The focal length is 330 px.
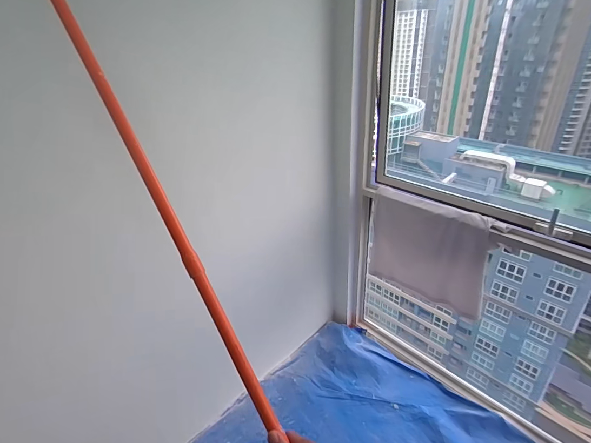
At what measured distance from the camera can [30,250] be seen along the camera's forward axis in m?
1.347

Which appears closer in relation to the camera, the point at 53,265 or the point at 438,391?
the point at 53,265

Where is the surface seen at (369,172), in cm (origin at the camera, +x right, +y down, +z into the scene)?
(34.2, -22.9, 155.1)

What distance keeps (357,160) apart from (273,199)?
439 millimetres

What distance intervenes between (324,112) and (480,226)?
0.784 m

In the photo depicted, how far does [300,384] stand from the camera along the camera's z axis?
1.743 metres

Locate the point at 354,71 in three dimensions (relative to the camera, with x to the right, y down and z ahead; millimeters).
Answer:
(241, -609, 1335)

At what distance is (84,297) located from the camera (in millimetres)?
1505

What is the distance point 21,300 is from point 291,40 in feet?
4.969

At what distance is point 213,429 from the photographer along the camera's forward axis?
1568mm

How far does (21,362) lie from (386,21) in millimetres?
1953

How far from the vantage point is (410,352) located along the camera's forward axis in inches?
73.76

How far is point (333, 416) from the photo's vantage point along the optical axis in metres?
1.612

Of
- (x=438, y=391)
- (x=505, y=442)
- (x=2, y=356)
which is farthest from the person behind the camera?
(x=438, y=391)

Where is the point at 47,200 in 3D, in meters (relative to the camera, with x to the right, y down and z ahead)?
(-1.032, -0.090, 1.369)

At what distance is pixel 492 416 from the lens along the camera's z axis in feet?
5.074

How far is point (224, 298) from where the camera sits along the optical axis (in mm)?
1662

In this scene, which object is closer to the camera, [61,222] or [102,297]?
[61,222]

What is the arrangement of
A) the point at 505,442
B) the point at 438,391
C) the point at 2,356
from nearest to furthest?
1. the point at 2,356
2. the point at 505,442
3. the point at 438,391

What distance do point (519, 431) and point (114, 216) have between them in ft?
6.854

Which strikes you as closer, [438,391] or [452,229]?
[452,229]

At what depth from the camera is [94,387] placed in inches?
57.92

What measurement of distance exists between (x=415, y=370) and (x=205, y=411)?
3.490ft
